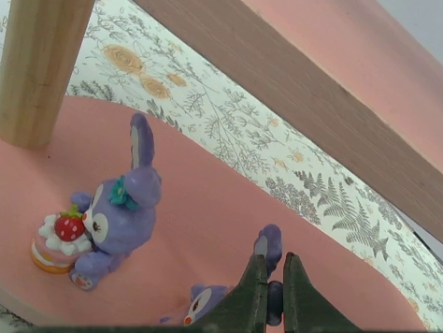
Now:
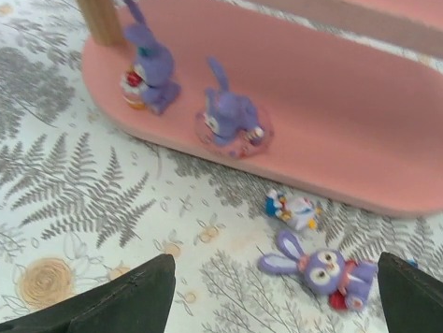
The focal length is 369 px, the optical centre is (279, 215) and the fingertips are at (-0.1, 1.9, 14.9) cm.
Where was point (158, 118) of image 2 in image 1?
[84, 293]
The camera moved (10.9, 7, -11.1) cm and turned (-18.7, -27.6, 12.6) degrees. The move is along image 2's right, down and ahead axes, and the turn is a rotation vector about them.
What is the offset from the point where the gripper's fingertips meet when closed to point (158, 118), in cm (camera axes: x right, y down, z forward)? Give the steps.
Same point in image 1: (84, 293)
Lens distortion: small
Corrected for the turn = (84, 293) rotated by (18.7, 27.6, -12.6) degrees = (285, 185)
Shift in x = 285 - 158 = 127 px
Pixels from centre = 285 - 279 = 6 px
Depth = (focal length × move right - pixels from centre × move ahead) / shift = (369 × 10.9 - 6 × (-11.1)) / 127 = (4022.1 - (-66.6)) / 127 = 4088.7 / 127 = 32.2 cm
Right of the camera = (x - centre x) × depth / focal length = (158 - 279) × 32.2 / 369 = -10.6 cm
Down from the camera = (y - centre y) × depth / focal length = (118 - 215) × 32.2 / 369 = -8.5 cm
Offset = (right, down, depth) - fingertips = (-10.6, -8.5, 32.2) - (-0.1, 1.9, 14.9) = (-10.5, -10.4, 17.3) cm
Is that point where the fingertips would close? no
